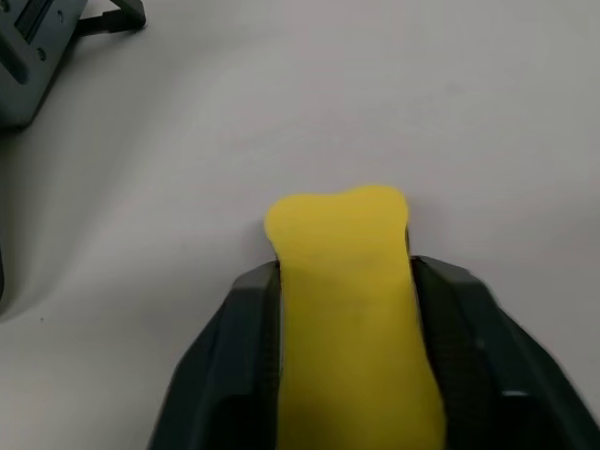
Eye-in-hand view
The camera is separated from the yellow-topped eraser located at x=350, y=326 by 91 millimetres.
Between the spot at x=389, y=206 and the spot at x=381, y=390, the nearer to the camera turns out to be the spot at x=381, y=390.
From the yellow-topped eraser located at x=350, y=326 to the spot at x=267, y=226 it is 33 millimetres.
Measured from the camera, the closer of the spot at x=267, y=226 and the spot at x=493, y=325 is the spot at x=493, y=325.
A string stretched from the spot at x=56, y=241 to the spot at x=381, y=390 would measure 114 millimetres.
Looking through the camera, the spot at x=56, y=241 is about 140 millimetres away.
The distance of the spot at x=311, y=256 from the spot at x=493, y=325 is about 44 millimetres.
